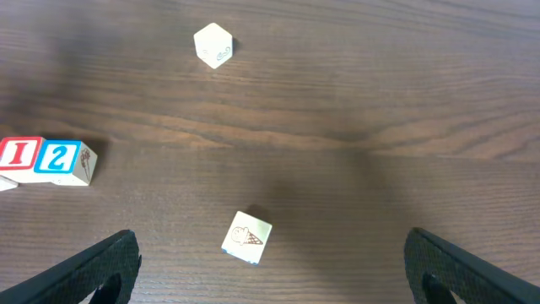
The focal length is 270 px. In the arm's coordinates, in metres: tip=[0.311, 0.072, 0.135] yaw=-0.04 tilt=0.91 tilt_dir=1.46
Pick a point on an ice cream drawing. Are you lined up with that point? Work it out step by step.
Ice cream drawing: pixel (242, 236)
Going straight down, the gripper lands at: (253, 275)
Offset right in the picture ≈ -0.010 m
Offset up in the picture ≈ 0.025 m
Picture right, in the arm's axes = (cos(yaw), sin(yaw)) = (cos(-0.04), sin(-0.04)) = (0.999, -0.040)
Picture up, in the arm's axes = (-sin(yaw), cos(yaw)) = (0.040, 0.999)
Move = offset right * picture right + offset up * picture up = -0.010 * (0.999, -0.040) + 0.025 * (0.040, 0.999) = (-0.009, 0.025) m
New position = tip + move = (0.311, 0.072) + (-0.009, 0.025) = (0.302, 0.097) m
Length of the move = sqrt((-0.009)^2 + 0.025^2) = 0.027 m
Lined up (within 0.02 m)? 0.027 >= 0.02, so no
